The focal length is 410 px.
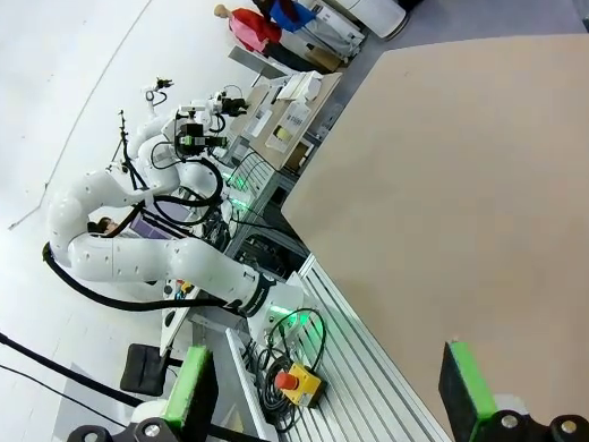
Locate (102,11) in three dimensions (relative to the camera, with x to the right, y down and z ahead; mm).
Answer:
(-2373, -2576, 4215)

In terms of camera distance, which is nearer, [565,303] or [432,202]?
[565,303]

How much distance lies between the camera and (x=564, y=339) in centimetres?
34.4

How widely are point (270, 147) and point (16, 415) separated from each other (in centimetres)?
228.3

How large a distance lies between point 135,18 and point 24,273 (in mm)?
3228

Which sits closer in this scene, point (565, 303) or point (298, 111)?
point (565, 303)

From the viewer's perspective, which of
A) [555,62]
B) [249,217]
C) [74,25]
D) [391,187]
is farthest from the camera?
[74,25]

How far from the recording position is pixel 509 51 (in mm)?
652

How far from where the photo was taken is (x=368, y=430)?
68.7 cm

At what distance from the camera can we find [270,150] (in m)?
2.321

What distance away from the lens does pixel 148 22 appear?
4492mm

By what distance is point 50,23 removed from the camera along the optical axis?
4019 mm

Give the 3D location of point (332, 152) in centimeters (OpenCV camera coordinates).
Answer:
(10.6, -19.3, 114.1)

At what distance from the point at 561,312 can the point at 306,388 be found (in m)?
0.616

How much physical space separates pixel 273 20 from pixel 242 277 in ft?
14.831

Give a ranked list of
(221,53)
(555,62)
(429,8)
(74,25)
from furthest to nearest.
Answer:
(221,53), (74,25), (429,8), (555,62)

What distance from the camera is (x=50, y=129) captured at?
14.802ft

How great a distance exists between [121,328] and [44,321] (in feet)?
3.021

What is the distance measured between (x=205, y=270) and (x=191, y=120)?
1.546 feet

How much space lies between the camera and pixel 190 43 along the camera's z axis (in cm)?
479.0

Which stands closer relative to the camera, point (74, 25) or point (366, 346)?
point (366, 346)

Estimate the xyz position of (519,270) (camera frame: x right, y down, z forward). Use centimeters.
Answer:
(26.9, 5.7, 43.9)

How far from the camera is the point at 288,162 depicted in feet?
7.036
